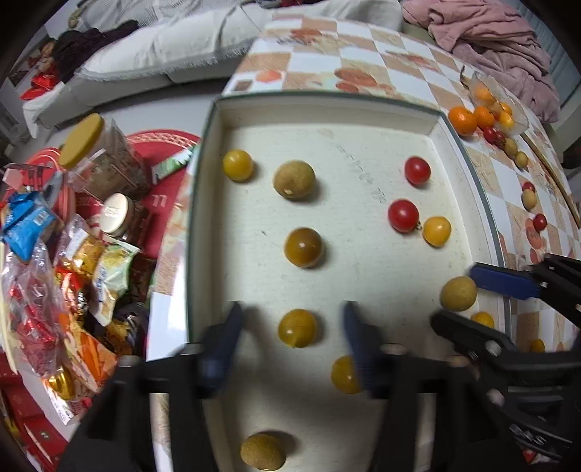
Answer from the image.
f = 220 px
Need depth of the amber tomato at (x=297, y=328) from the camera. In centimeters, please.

11.1 centimeters.

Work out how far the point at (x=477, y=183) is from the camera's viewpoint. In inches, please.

5.1 inches.

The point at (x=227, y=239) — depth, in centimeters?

14.2 centimeters.

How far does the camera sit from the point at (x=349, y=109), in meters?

0.160 meters.

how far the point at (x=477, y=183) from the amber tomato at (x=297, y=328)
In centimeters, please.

17.7 centimeters.

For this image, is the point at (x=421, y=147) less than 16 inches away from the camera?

Yes.

